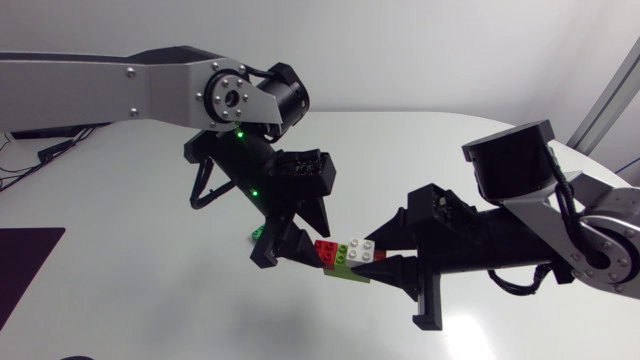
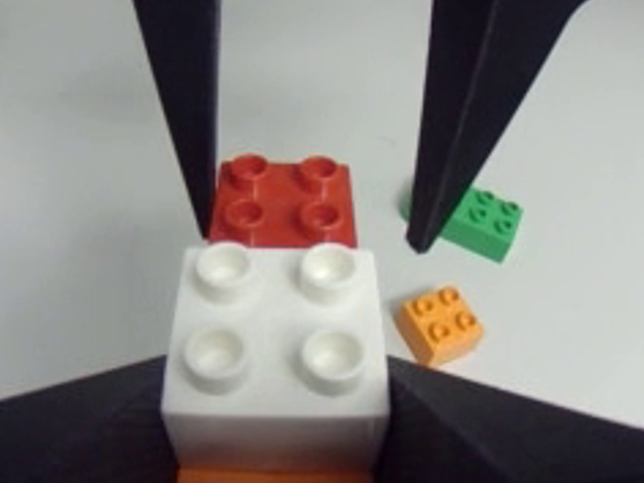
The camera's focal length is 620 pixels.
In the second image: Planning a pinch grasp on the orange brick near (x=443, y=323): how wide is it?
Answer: 3.6 cm
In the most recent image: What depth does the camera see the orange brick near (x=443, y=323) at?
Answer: 28.7 cm
